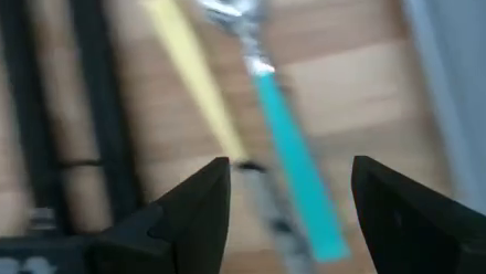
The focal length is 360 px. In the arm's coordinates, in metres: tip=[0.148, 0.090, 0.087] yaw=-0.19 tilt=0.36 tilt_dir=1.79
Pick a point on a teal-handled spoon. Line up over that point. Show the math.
Teal-handled spoon: at (276, 130)
Where the gripper would land: (306, 139)
Error right in the picture ≈ -0.017 m
Error up in the picture ≈ 0.006 m
Picture right, in the arm's axes = (cos(yaw), sin(yaw)) = (cos(-0.19), sin(-0.19)) = (0.982, -0.189)
Picture up, in the arm's axes = (-sin(yaw), cos(yaw)) = (0.189, 0.982)
Move = error right · picture right + error up · picture up = -0.017 · (0.982, -0.189) + 0.006 · (0.189, 0.982) = (-0.016, 0.009) m
Goal = tip + move = (0.148, 0.090) + (-0.016, 0.009) = (0.132, 0.099) m
Length of the move = √((-0.016)² + 0.009²) = 0.018 m
Lined up to begin with (within 0.02 m)? 0.018 < 0.02, so yes
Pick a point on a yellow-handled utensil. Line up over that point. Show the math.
Yellow-handled utensil: at (196, 74)
Where the gripper would land: (306, 139)
Error right in the picture ≈ -0.067 m
Error up in the picture ≈ 0.040 m
Picture right, in the arm's axes = (cos(yaw), sin(yaw)) = (cos(-0.19), sin(-0.19)) = (0.982, -0.189)
Picture up, in the arm's axes = (-sin(yaw), cos(yaw)) = (0.189, 0.982)
Move = error right · picture right + error up · picture up = -0.067 · (0.982, -0.189) + 0.040 · (0.189, 0.982) = (-0.058, 0.052) m
Goal = tip + move = (0.148, 0.090) + (-0.058, 0.052) = (0.090, 0.142) m
Length of the move = √((-0.058)² + 0.052²) = 0.078 m
Lined up to begin with (within 0.02 m)? 0.078 ≥ 0.02, so no
